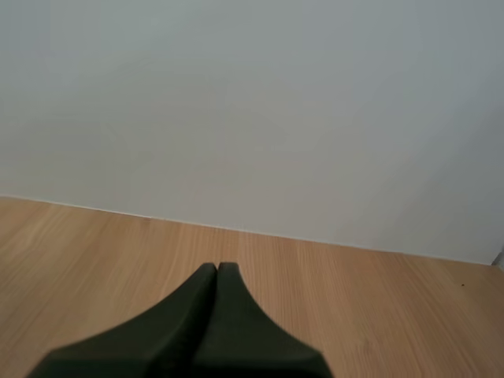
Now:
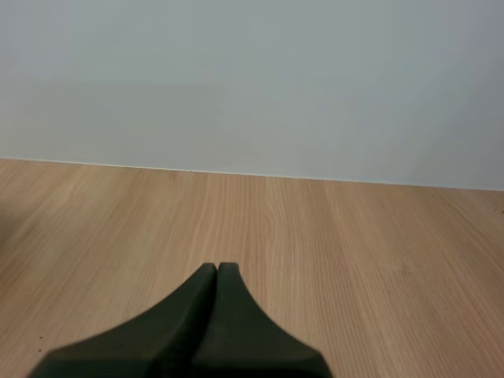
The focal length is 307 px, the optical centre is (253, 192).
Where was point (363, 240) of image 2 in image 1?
[329, 309]
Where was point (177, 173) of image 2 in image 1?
[150, 221]
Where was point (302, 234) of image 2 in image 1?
[270, 299]
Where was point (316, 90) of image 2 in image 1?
[294, 156]
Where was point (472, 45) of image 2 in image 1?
[437, 132]
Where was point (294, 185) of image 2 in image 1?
[266, 242]
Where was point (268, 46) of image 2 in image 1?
[251, 112]
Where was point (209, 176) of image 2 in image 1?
[182, 226]
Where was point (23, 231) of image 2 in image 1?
out of view
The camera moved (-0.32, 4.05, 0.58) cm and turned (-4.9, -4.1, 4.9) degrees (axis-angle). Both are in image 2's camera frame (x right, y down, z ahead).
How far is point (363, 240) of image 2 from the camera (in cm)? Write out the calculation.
In image 1: (329, 309)
Lens distortion: small
With the camera's turn undone = (329, 309) rotated by (4.9, 4.1, -4.9) degrees = (359, 274)
Disparity in y = 274 − 240 = 34 px
Pixels from centre = 274 − 192 = 82 px
Depth = (focal length × move down − pixels from centre × move ahead) / disparity = (307 × 4.05 − 82 × 0.58) / 34 = (1243.35 − 47.56) / 34 = 1195.79 / 34 = 35.2 cm
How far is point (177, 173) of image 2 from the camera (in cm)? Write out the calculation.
In image 1: (150, 221)
Lens distortion: small
With the camera's turn undone = (150, 221) rotated by (4.9, 4.1, -4.9) degrees = (176, 202)
Disparity in y = 202 − 173 = 29 px
Pixels from centre = 202 − 192 = 10 px
Depth = (focal length × move down − pixels from centre × move ahead) / disparity = (307 × 4.05 − 10 × 0.58) / 29 = (1243.35 − 5.8) / 29 = 1237.55 / 29 = 42.7 cm
